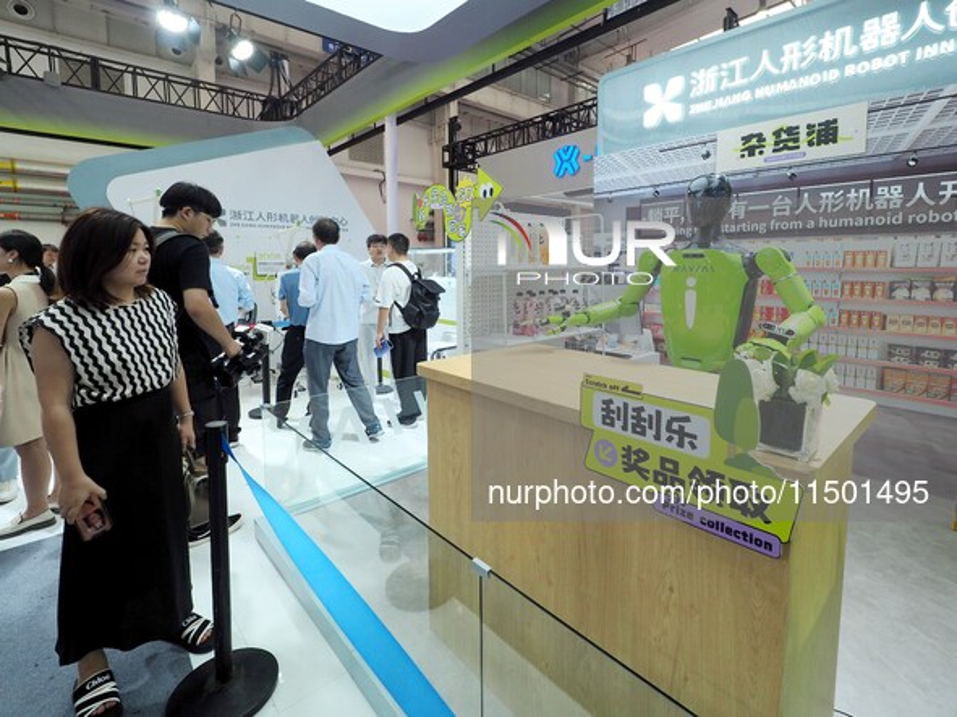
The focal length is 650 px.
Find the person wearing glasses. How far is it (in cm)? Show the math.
Location: (195, 311)
Endpoints: (182, 182), (208, 538)
Size in the image = √((208 - 182)² + (538 - 182)²) = 357 px
Physical size ≈ 156.7 cm
Distance = focal length × physical size / size in the image = 650 × 156.7 / 357 = 285.3 cm
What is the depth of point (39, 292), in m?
3.189
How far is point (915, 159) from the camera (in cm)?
119.3
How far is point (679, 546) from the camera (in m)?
1.785
